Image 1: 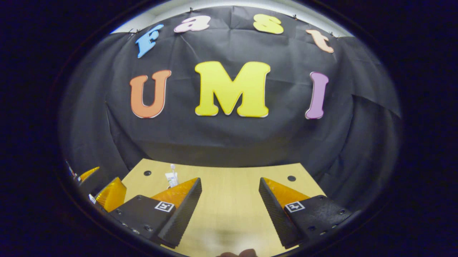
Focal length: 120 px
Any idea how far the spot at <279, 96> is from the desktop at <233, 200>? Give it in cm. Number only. 56
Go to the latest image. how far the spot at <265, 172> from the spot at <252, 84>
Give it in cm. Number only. 53
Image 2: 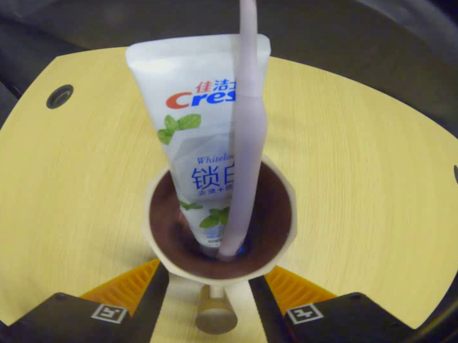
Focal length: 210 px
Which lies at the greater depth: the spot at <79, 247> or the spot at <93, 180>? spot at <93, 180>
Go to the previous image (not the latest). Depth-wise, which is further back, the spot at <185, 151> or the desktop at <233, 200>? spot at <185, 151>
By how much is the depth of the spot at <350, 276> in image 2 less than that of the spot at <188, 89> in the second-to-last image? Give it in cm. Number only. 33
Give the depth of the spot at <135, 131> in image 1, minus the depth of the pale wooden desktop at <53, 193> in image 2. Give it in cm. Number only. 43
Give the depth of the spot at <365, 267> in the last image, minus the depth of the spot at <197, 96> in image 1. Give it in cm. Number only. -34
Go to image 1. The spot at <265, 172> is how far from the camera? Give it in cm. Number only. 63
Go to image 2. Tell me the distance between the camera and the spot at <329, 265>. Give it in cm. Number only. 16
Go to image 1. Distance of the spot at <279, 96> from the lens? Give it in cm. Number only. 48
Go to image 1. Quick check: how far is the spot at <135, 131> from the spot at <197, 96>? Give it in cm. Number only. 50
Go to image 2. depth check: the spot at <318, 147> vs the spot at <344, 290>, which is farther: spot at <318, 147>
